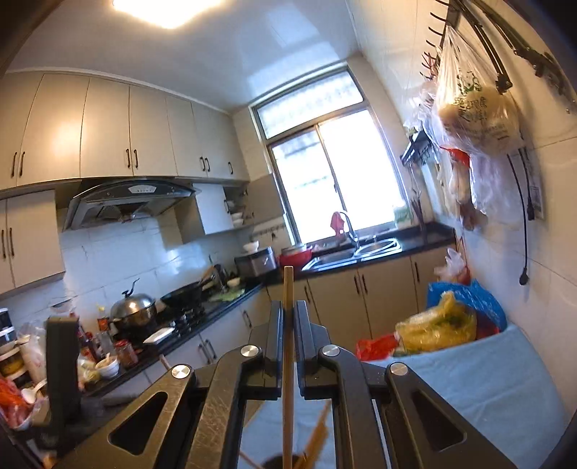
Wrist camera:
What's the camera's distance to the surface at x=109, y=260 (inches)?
44.3 in
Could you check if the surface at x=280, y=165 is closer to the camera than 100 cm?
No
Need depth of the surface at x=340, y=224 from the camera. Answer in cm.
171.2 cm
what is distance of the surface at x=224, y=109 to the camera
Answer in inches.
78.9 in
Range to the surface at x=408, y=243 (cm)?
137.2 cm
